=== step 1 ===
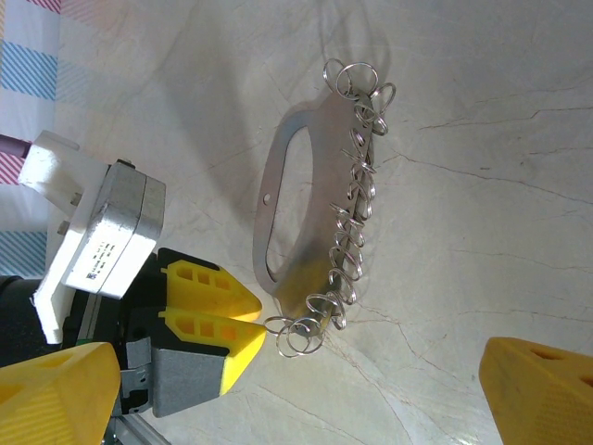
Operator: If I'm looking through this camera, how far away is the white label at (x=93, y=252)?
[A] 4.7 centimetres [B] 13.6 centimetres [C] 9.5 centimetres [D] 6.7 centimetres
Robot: [B] 13.6 centimetres
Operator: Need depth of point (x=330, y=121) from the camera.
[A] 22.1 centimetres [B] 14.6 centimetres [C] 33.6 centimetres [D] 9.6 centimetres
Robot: [A] 22.1 centimetres
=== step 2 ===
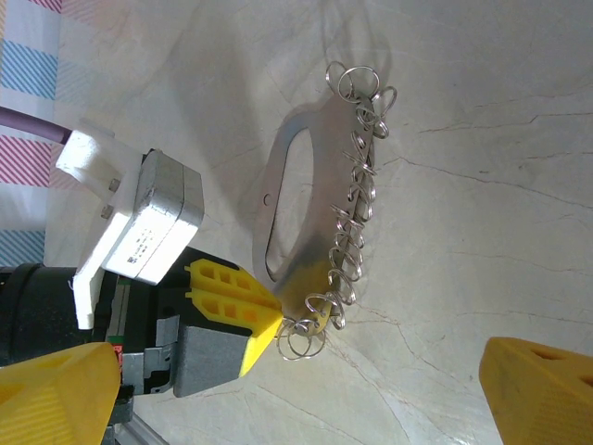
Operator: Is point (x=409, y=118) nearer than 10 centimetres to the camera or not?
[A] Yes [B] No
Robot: [B] No
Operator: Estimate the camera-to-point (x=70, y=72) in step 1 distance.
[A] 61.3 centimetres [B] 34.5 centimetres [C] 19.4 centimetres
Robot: [A] 61.3 centimetres
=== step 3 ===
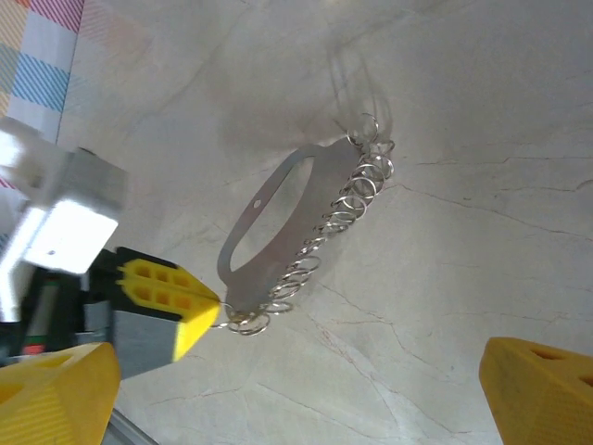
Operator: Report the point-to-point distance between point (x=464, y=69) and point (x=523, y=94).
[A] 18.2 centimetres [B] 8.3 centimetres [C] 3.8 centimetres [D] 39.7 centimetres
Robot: [C] 3.8 centimetres
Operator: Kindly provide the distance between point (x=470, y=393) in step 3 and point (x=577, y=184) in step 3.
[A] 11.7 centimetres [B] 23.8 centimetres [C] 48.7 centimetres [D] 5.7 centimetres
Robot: [A] 11.7 centimetres
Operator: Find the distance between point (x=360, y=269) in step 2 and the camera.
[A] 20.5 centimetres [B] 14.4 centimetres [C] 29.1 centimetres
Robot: [A] 20.5 centimetres
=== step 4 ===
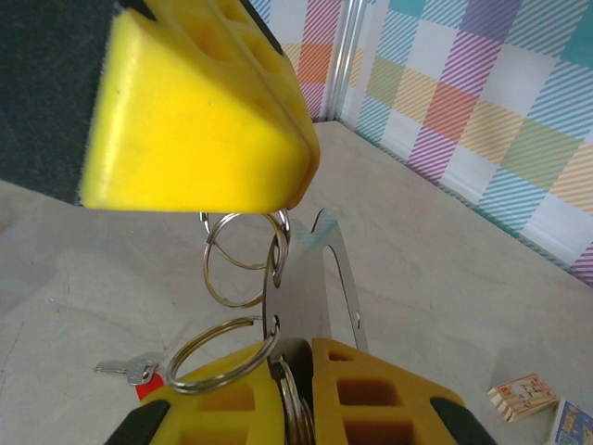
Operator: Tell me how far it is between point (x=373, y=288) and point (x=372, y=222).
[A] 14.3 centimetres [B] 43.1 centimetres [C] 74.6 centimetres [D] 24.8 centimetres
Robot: [A] 14.3 centimetres
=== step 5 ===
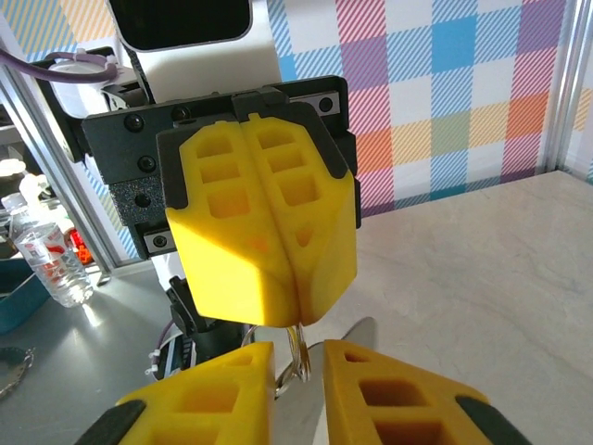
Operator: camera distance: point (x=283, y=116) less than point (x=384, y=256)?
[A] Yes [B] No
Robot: [A] Yes
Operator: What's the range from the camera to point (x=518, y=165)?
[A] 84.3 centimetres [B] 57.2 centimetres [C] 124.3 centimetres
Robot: [A] 84.3 centimetres
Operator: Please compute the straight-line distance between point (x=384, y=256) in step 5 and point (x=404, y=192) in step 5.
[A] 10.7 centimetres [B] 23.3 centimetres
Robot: [B] 23.3 centimetres
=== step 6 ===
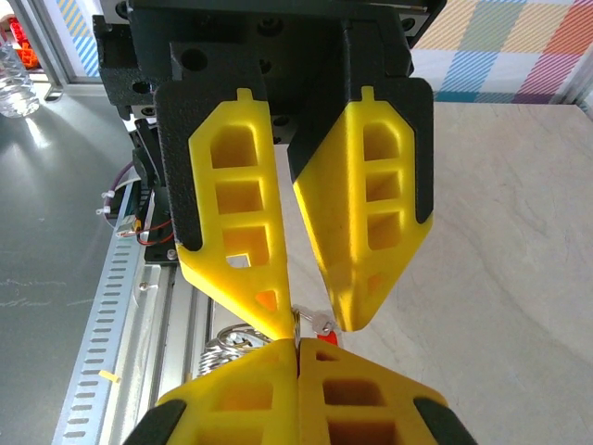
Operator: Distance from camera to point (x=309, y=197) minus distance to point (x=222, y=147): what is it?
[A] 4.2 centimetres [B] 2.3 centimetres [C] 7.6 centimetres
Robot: [A] 4.2 centimetres
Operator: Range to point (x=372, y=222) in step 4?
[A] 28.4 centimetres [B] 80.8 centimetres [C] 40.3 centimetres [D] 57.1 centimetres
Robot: [D] 57.1 centimetres
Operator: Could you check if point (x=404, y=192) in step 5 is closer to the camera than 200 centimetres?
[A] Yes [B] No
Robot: [A] Yes
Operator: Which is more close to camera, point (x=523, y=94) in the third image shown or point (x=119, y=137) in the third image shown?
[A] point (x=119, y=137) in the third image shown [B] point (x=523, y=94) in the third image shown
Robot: [B] point (x=523, y=94) in the third image shown
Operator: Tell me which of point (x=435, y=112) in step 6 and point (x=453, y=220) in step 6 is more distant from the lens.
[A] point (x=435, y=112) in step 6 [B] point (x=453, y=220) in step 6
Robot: [A] point (x=435, y=112) in step 6
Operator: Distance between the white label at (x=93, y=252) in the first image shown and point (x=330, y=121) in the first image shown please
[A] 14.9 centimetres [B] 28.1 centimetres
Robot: [A] 14.9 centimetres
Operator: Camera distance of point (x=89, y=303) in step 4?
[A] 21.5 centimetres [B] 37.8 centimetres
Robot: [B] 37.8 centimetres
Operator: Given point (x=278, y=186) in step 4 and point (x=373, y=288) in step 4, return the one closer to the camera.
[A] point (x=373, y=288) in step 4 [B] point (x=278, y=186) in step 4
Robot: [B] point (x=278, y=186) in step 4
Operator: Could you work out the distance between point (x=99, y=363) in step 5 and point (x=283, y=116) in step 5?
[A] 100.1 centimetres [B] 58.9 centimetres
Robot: [B] 58.9 centimetres
